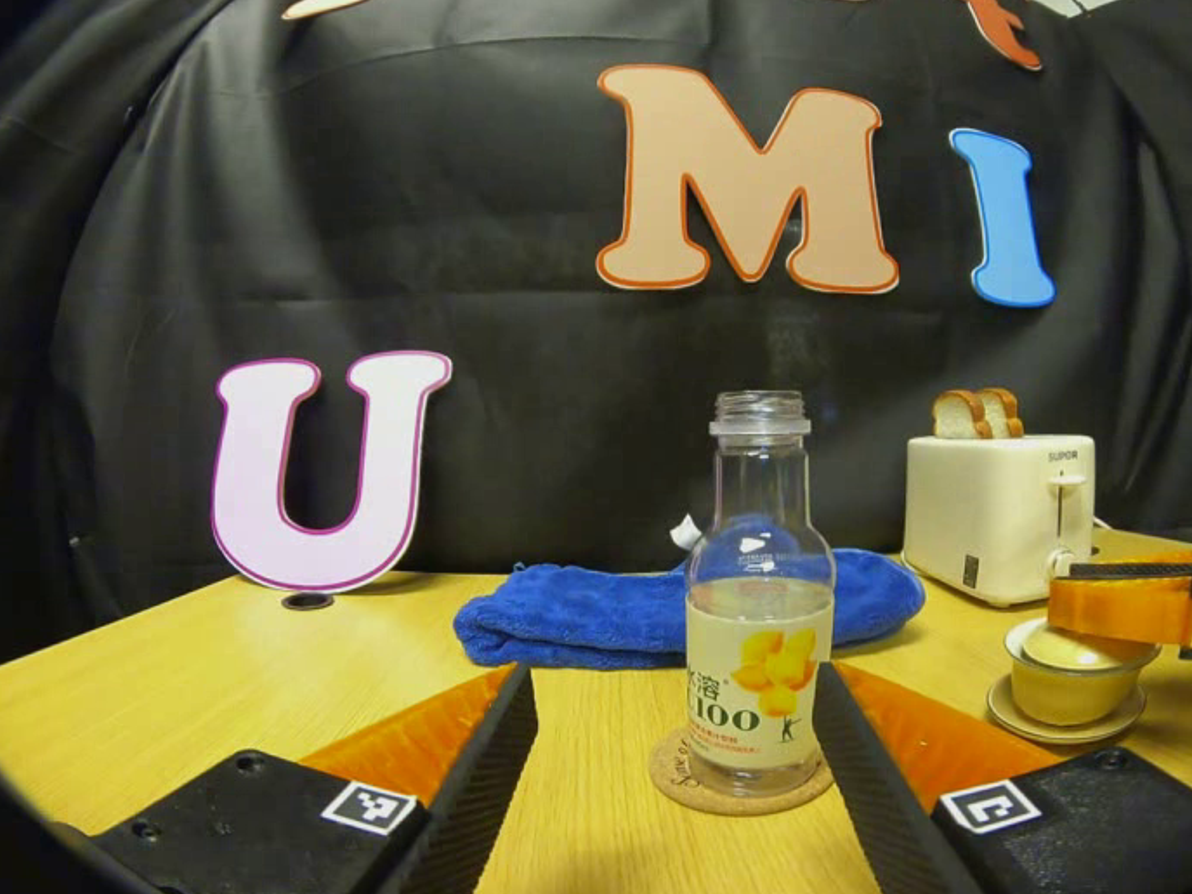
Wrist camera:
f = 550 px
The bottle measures 5.2 centimetres across.
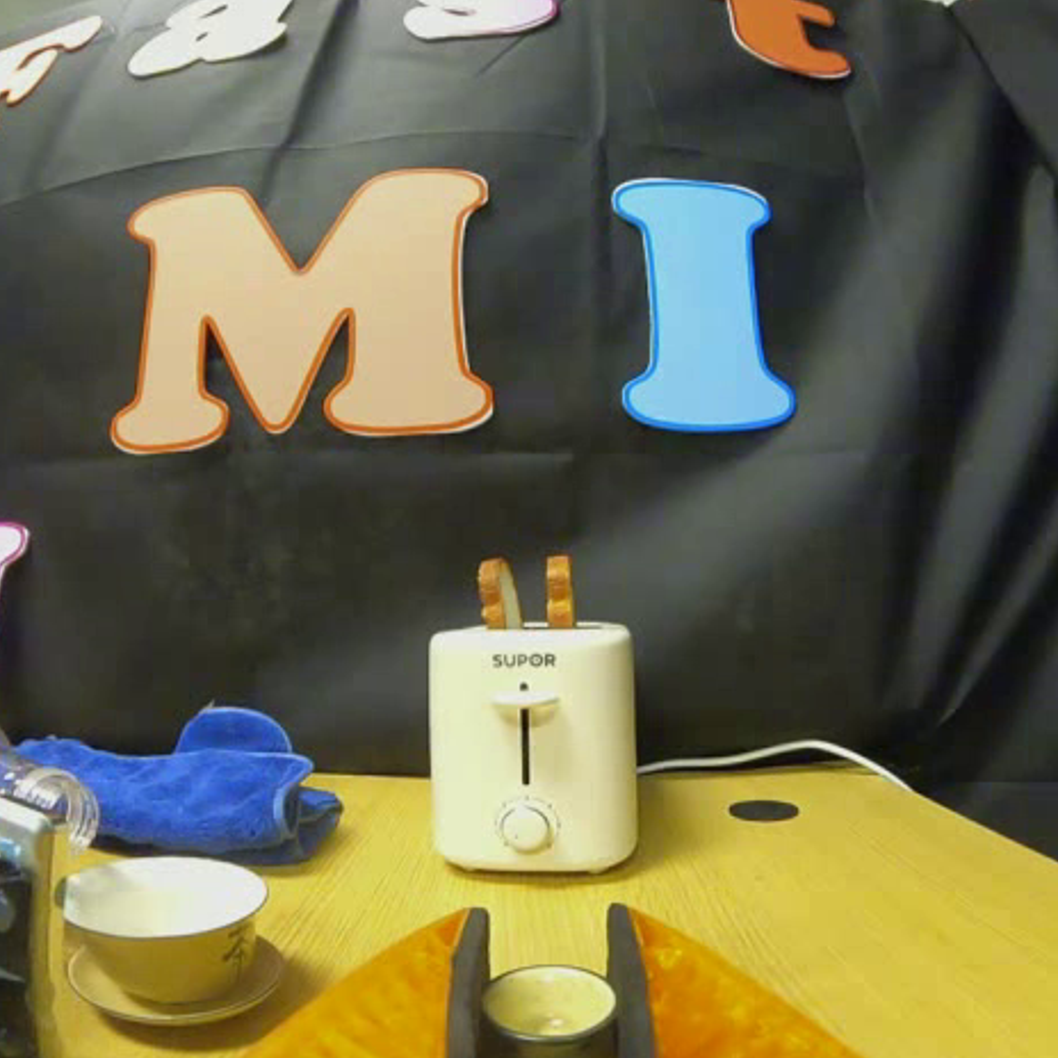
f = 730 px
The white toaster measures 13.0 centimetres across.
